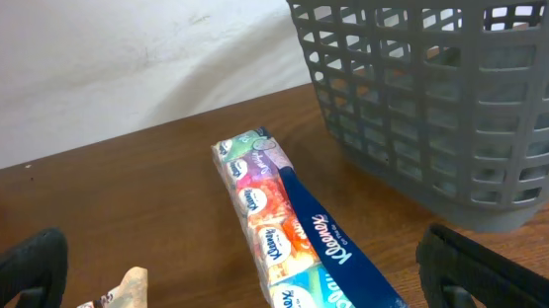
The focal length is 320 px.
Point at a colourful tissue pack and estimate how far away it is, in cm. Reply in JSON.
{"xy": [300, 286], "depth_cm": 21.0}
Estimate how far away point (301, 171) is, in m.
0.406
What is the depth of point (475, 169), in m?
0.229
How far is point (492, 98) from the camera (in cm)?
19.8
